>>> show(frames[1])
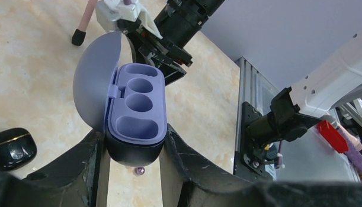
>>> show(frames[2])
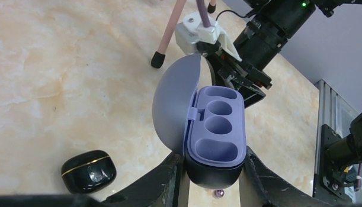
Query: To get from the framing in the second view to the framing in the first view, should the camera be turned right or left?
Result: right
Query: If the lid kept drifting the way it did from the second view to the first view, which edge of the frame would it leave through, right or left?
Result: left
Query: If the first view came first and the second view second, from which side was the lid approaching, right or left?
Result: left
